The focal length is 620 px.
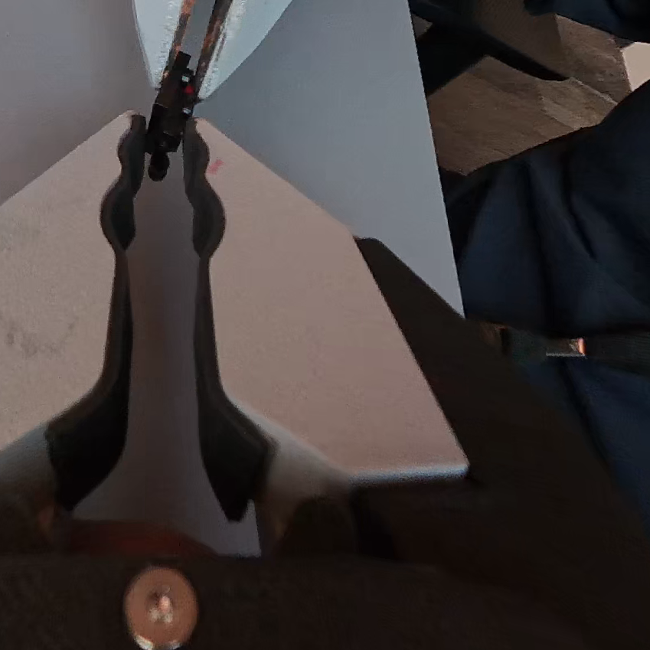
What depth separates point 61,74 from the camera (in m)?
0.16

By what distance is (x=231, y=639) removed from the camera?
55 millimetres

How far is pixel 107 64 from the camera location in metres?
0.17

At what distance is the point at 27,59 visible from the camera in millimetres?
152

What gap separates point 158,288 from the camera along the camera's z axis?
17.0 centimetres
